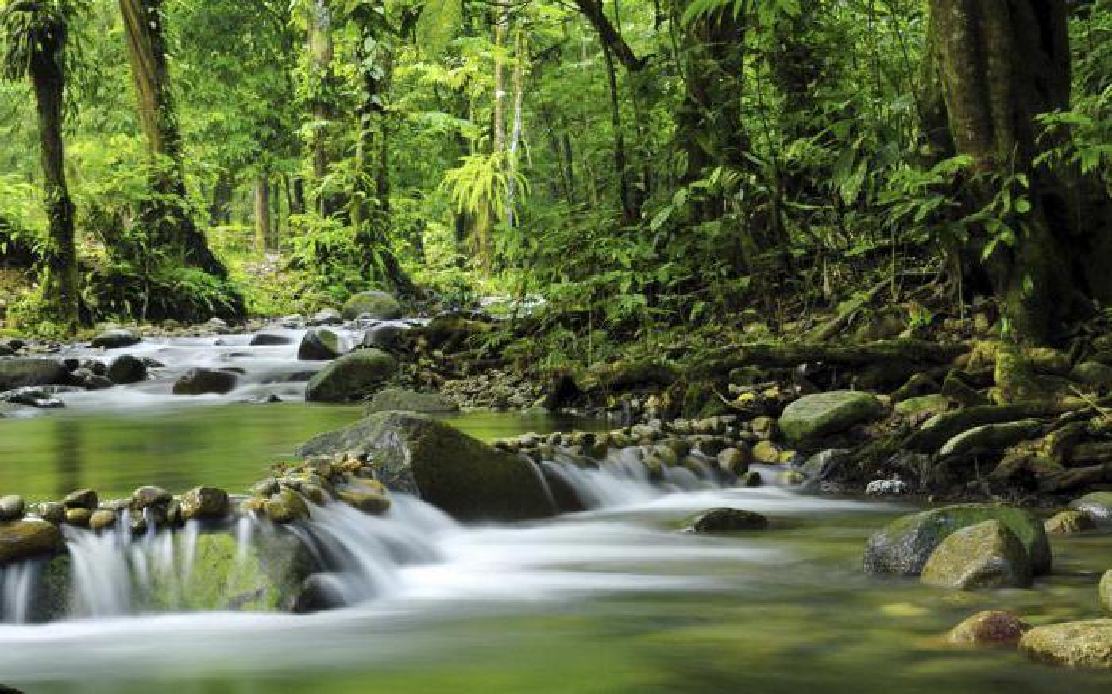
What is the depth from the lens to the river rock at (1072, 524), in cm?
450.4
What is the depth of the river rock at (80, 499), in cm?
401.2
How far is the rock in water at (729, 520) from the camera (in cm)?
502.3
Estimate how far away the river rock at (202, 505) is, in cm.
395.5
